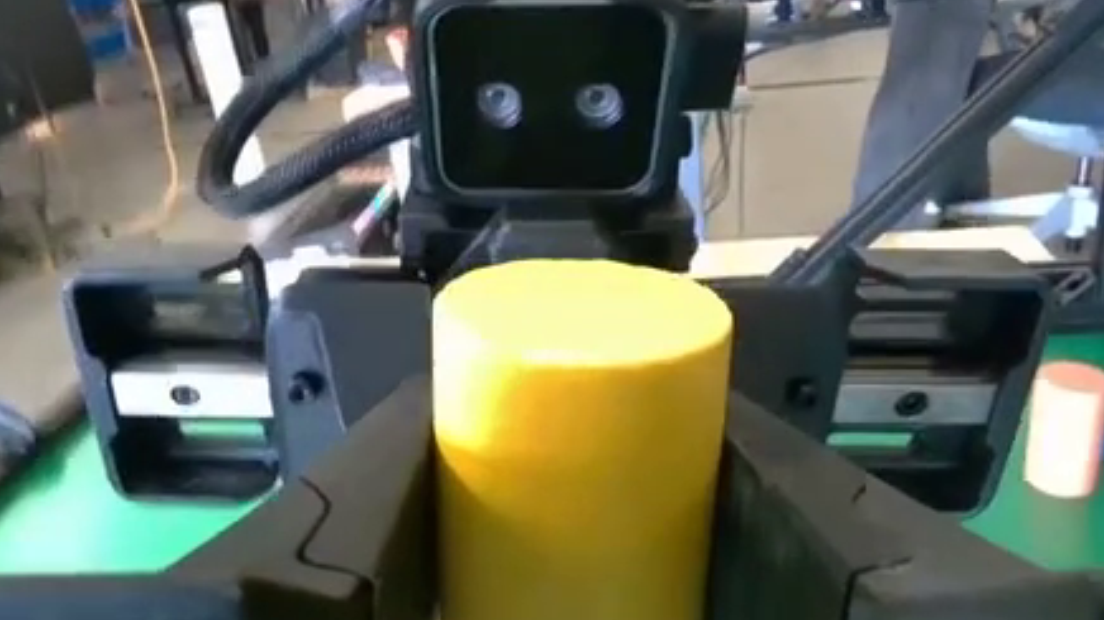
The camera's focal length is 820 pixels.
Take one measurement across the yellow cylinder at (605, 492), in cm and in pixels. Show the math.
Real size ≈ 2.7 cm
Edges: (439, 492), (712, 492)
Size in the image = 712 − 439 = 273 px
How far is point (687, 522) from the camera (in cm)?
8.1
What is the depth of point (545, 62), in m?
0.14
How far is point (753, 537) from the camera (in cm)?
7.8
